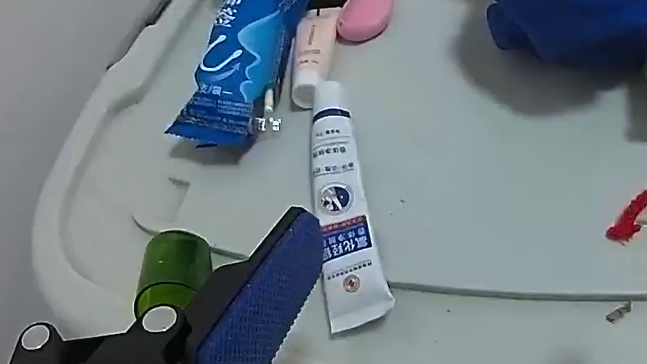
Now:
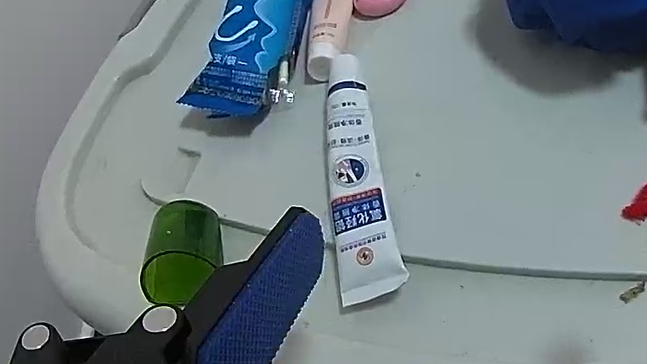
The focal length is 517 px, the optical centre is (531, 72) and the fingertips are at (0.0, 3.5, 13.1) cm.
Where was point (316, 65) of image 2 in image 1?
[301, 93]
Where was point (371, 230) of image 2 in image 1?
[357, 257]
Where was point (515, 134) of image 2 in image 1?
[498, 157]
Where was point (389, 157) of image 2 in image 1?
[373, 185]
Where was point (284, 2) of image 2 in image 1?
[268, 31]
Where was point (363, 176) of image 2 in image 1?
[348, 204]
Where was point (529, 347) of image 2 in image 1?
out of view
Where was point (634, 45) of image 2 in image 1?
[615, 64]
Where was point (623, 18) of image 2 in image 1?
[604, 37]
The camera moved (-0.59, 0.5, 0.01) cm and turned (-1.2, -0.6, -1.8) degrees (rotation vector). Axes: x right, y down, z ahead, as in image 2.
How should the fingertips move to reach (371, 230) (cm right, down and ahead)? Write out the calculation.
Match in image 1: (357, 257)
Lens distortion: too large to triangulate
Estimated depth ~ 18.1 cm
Right of the camera ~ -6.0 cm
Down from the camera ~ 5.9 cm
Offset = (right, down, depth) - fingertips = (-6.0, 5.9, 18.1) - (0.0, 3.5, 13.1) = (-6.0, 2.4, 5.0) cm
Is that point where the fingertips would close? no
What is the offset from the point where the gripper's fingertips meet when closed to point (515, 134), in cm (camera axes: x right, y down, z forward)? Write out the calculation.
Match in image 1: (498, 157)
Lens distortion: small
Without the rotation = (498, 157) rotated by (1.2, 0.6, 1.8) degrees = (501, 145)
Parallax in x = 501 - 515 = -14 px
Pixels from centre = 501 - 531 = -30 px
Depth = (focal length * move right - pixels from centre * move ahead) / parallax = (517 * (-0.59) - (-30) * 0.01) / (-14) = (-305.03 - (-0.3)) / (-14) = -304.73 / (-14) = 21.8 cm
Right of the camera = (x - centre x) * depth / focal length = (515 - 531) * 21.8 / 517 = -0.7 cm
Down from the camera = (y - centre y) * depth / focal length = (134 - 72) * 21.8 / 517 = 2.6 cm
Offset = (right, down, depth) - fingertips = (-0.7, 2.6, 21.8) - (0.0, 3.5, 13.1) = (-0.7, -0.9, 8.7) cm
Is that point where the fingertips would close? no
